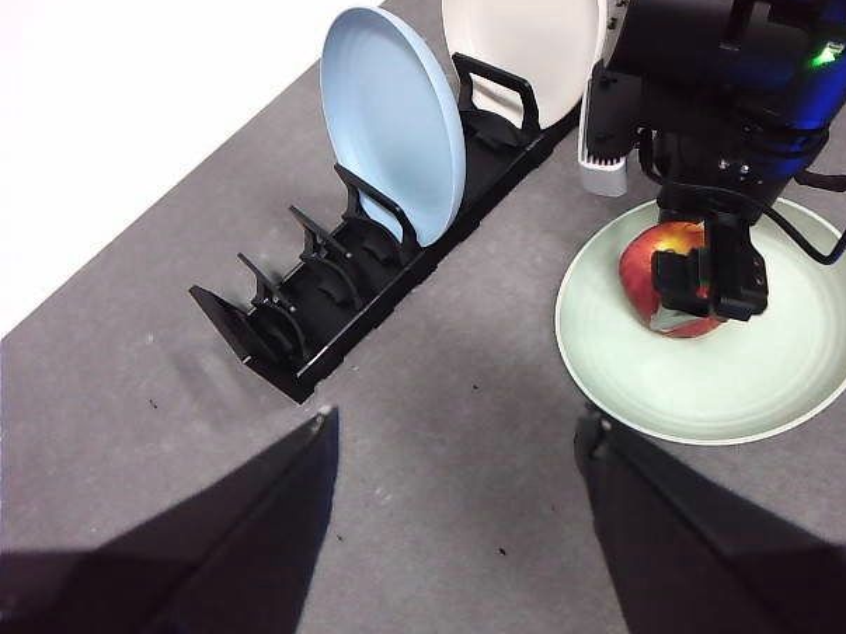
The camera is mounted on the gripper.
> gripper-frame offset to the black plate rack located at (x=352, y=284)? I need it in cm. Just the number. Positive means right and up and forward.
(-9.4, -11.3, +41.8)
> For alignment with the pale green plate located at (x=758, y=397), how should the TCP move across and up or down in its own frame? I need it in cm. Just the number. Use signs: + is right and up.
(+19.1, -13.0)
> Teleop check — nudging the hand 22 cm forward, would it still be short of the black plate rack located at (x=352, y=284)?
Yes
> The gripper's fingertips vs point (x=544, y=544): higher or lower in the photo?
Higher
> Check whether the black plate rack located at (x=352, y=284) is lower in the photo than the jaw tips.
No
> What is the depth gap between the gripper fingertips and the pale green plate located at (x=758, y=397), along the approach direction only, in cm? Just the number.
24.5
